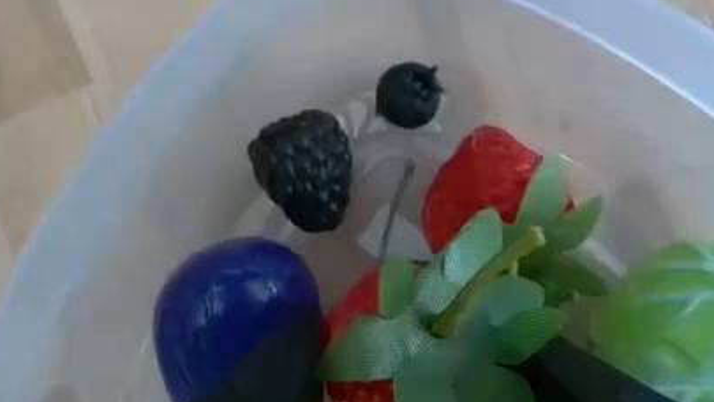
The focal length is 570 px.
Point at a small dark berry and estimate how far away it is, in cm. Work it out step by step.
Location: (404, 96)
Edge pixels: (376, 95), (441, 95)
Size in the image = 441 − 376 = 65 px
Real size ≈ 1.5 cm
Depth = focal length × real size ÷ size in the image = 570 × 1.5 ÷ 65 = 13.2 cm
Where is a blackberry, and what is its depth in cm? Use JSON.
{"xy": [304, 168], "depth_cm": 12.4}
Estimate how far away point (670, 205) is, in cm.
14.3
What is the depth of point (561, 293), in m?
0.108
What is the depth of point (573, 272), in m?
0.108
